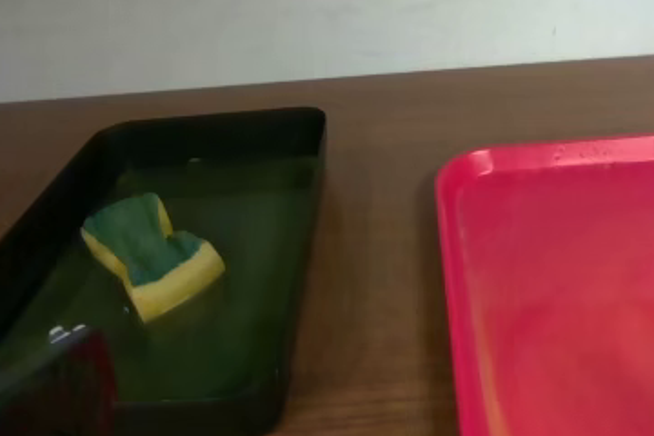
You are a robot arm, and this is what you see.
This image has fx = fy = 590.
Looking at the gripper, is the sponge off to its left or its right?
left
